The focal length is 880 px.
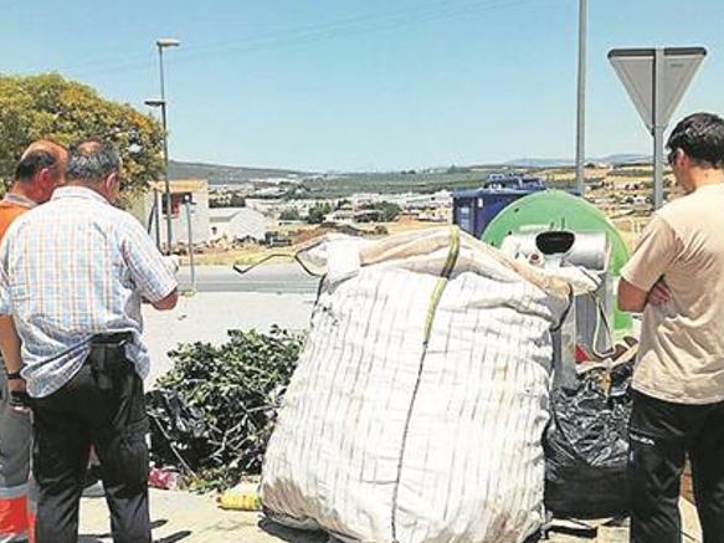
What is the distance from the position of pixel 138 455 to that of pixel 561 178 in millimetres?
16345

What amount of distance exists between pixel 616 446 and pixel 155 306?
235cm

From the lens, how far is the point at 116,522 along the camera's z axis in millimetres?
3431

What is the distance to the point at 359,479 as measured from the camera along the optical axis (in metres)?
3.78

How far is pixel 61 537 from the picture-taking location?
3.41 metres

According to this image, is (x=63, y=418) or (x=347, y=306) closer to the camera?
(x=63, y=418)

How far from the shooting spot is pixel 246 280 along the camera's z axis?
25719 mm

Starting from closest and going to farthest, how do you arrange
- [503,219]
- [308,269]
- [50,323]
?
[50,323] → [308,269] → [503,219]

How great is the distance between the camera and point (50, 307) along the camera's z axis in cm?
321

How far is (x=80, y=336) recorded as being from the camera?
322 cm

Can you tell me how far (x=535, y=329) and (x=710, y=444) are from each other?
1.07 meters

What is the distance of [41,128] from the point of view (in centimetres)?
2893

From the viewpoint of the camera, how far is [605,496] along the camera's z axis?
4300mm

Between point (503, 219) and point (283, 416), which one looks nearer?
point (283, 416)

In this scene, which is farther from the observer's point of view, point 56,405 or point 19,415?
point 19,415

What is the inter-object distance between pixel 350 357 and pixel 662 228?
1.54 m

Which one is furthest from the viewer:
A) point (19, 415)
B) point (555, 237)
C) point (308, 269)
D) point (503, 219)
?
point (503, 219)

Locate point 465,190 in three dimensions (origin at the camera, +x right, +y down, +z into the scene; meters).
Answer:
(1.94, -1.52, 16.54)

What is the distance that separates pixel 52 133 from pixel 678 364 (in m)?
28.6

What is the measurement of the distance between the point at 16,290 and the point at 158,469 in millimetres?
2178

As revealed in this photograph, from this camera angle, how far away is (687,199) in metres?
3.28

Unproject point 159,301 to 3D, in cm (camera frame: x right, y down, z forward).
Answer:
(-78, 11, 338)

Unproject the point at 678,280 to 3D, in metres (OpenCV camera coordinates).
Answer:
(1.18, 0.03, 3.26)
